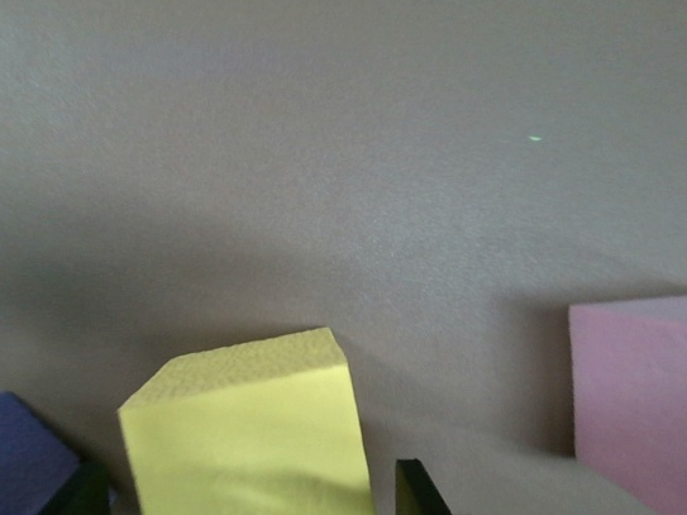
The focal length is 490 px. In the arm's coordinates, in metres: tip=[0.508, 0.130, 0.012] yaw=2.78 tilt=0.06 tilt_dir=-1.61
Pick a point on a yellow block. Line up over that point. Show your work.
Yellow block: at (251, 476)
Where the gripper would land: (252, 467)
Gap right in the image ≈ 0.004 m
Gap up in the image ≈ 0.019 m
Image right, in the arm's axes = (cos(yaw), sin(yaw)) = (cos(2.78), sin(2.78)) = (-0.935, 0.354)
Image up, in the arm's axes = (-sin(yaw), cos(yaw)) = (-0.354, -0.935)
Move = gap right * image right + gap up * image up = 0.004 * (-0.935, 0.354) + 0.019 * (-0.354, -0.935) = (-0.010, -0.016) m
Goal = tip + move = (0.508, 0.130) + (-0.010, -0.016) = (0.498, 0.114) m
Distance to move = sqrt((-0.010)^2 + (-0.016)^2) = 0.019 m
Already lined up (within 0.02 m)? 0.019 < 0.02, so yes
